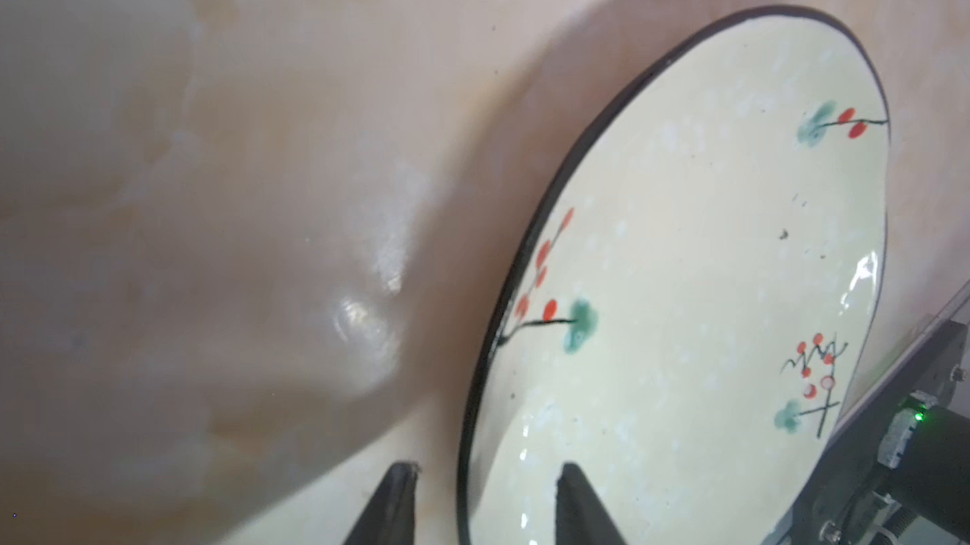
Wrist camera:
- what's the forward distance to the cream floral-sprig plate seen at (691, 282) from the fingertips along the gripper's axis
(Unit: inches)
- Roughly 2.4in.
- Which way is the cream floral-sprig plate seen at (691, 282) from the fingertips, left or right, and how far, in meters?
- Roughly 0.067m right for the cream floral-sprig plate seen at (691, 282).
